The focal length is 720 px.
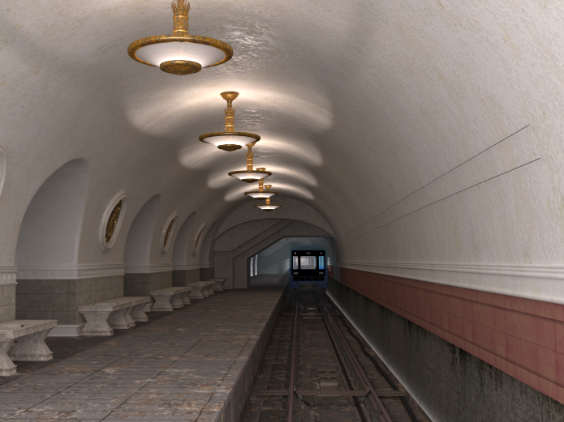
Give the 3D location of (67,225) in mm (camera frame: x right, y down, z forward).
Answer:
(-3693, 252, 12258)

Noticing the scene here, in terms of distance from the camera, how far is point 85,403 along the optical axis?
6395 millimetres

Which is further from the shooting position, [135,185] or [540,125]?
[135,185]

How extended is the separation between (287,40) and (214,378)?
3.96 m

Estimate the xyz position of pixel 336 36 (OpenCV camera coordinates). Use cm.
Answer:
(57, -182, 753)

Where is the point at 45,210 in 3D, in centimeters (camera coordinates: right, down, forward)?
(-405, -1, 1217)

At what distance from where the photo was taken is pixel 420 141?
8.17 metres

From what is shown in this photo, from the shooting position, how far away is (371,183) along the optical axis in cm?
1333

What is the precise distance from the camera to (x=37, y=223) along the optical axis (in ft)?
40.2

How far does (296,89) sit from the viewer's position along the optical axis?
10.7 m

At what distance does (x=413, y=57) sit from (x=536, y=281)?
7.48 feet

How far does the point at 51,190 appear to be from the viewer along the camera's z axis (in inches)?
470

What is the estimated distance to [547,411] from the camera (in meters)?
5.56

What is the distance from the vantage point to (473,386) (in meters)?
7.90

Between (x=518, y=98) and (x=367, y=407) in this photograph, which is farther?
(x=367, y=407)

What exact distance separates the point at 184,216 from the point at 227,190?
307 centimetres

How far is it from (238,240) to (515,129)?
26746 mm

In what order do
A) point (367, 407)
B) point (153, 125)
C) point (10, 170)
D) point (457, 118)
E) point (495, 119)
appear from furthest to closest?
point (153, 125) > point (367, 407) > point (10, 170) > point (457, 118) > point (495, 119)

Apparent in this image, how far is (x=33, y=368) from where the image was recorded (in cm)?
853

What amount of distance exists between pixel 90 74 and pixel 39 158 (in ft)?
4.84

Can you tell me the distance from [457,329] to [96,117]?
5673mm

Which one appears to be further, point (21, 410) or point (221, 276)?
point (221, 276)

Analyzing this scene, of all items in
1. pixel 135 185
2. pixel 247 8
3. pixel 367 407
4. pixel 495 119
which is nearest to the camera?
pixel 495 119
